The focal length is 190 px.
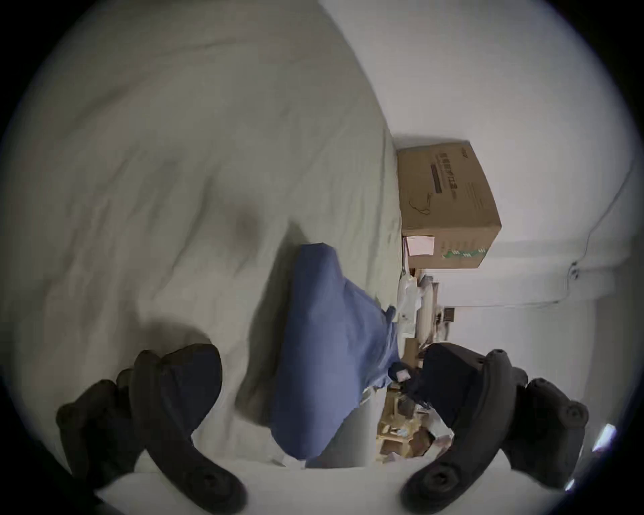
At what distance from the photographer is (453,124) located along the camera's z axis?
28.29 inches

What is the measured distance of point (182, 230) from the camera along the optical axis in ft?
0.256

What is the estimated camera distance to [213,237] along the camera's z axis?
0.307ft

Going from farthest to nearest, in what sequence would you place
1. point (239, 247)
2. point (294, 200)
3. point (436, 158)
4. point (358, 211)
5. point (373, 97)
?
point (436, 158)
point (373, 97)
point (358, 211)
point (294, 200)
point (239, 247)

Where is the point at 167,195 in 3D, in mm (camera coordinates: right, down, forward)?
(-75, -30, 69)

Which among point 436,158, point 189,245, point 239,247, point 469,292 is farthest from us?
point 469,292

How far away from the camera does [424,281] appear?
128.9cm

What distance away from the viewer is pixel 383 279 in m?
0.435

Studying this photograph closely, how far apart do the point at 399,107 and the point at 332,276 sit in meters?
1.084

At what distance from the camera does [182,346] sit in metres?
0.073

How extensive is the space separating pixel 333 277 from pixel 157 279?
0.103m

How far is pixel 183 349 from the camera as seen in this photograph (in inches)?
2.71

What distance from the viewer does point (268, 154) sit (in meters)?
0.129

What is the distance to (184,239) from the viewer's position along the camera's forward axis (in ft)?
0.259

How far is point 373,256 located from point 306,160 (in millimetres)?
237

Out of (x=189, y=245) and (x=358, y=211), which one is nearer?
(x=189, y=245)

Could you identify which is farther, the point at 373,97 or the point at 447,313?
the point at 447,313

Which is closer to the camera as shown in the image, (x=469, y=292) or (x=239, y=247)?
(x=239, y=247)

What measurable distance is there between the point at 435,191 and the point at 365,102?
1.932 feet

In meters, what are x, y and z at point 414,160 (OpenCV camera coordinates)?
(0.532, -0.563, 0.925)

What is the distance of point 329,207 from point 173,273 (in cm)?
17.2

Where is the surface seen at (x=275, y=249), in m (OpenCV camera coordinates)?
(-0.034, -0.006, 0.137)

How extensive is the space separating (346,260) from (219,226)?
174 millimetres
